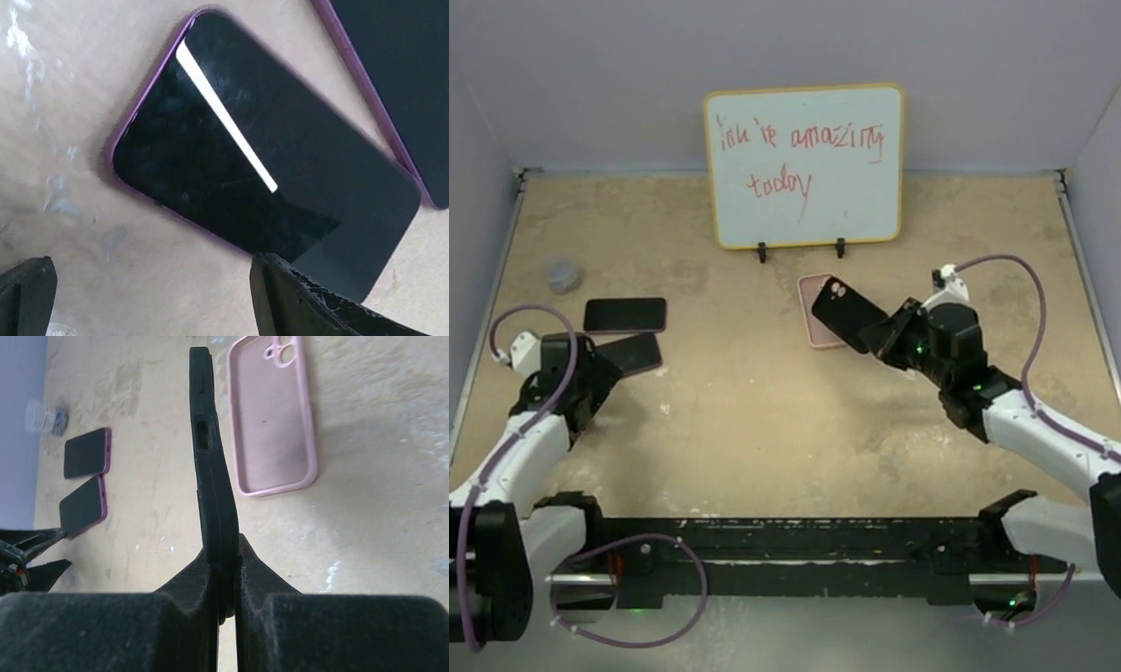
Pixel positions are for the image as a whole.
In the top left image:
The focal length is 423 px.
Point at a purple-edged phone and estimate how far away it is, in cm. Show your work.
Location: (263, 165)
Endpoints: (226, 240), (314, 93)
Span in the image = √((314 - 226)² + (240 - 93)²) = 171 px
Physical span ≈ 6.8 cm
Depth = focal length × physical span / span in the image = 423 × 6.8 / 171 = 16.8 cm
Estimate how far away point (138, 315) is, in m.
0.168
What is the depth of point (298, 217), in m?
0.179
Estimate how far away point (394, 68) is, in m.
0.178
